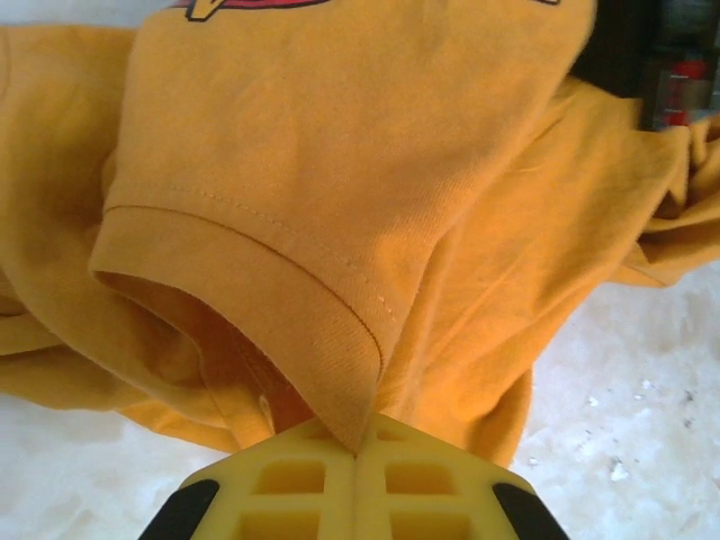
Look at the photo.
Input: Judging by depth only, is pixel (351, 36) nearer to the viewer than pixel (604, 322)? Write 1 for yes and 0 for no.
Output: 1
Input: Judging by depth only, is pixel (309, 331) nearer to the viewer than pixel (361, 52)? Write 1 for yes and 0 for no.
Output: 1
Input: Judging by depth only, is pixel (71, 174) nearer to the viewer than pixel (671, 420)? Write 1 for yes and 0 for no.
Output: 1
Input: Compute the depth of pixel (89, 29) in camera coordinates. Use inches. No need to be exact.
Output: ~6 in
